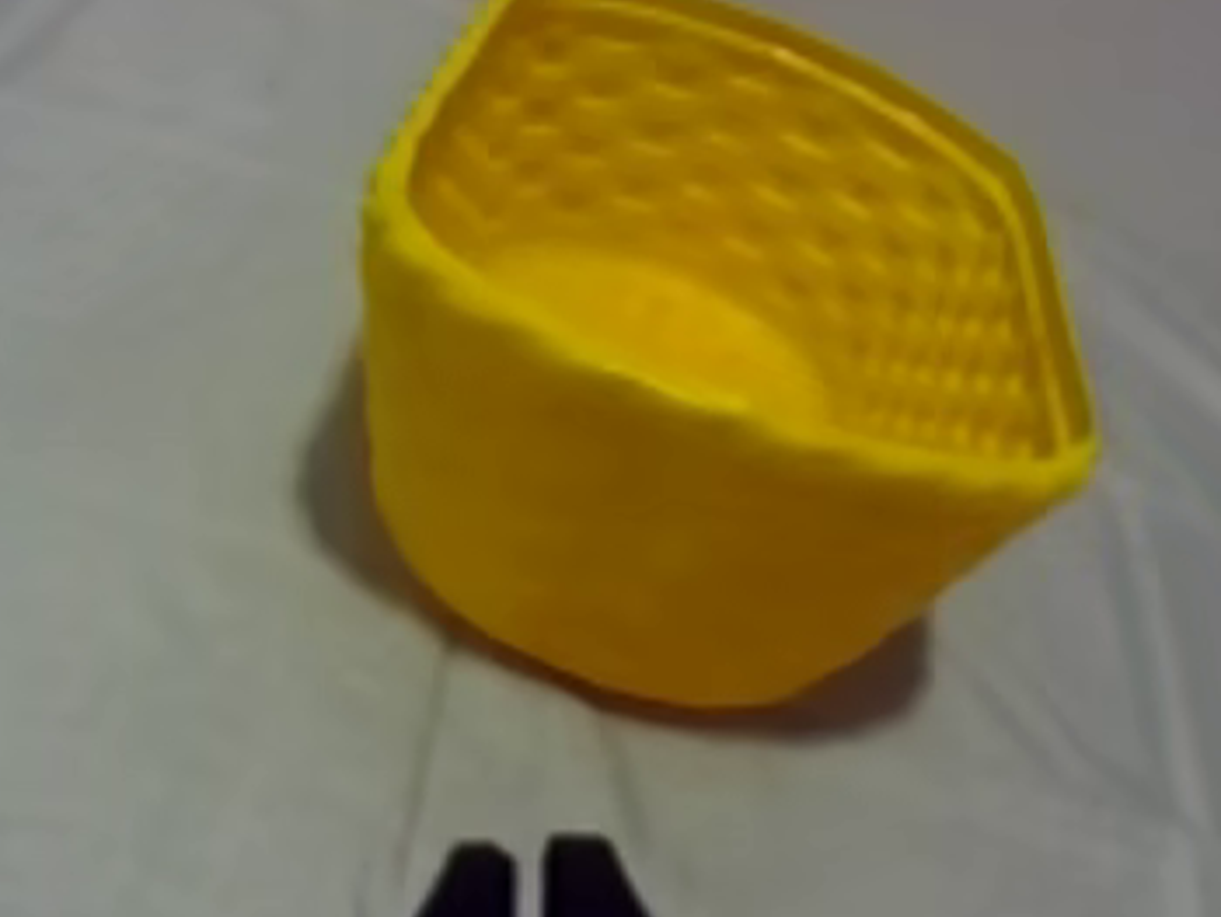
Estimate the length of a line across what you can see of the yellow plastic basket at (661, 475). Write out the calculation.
Physical span ~ 15.9 cm
Edge pixels: (380, 164), (995, 542)
Span in the image = sqrt((995 - 380)**2 + (542 - 164)**2) = 722 px
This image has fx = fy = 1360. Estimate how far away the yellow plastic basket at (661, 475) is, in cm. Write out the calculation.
Depth = focal length * physical span / span in the image = 1360 * 15.9 / 722 = 30.0 cm
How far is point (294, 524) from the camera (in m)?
0.351
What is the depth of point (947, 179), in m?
0.418
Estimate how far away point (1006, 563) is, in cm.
43.4
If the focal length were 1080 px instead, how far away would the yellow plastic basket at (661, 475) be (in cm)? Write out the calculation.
Depth = focal length * physical span / span in the image = 1080 * 15.9 / 722 = 23.8 cm
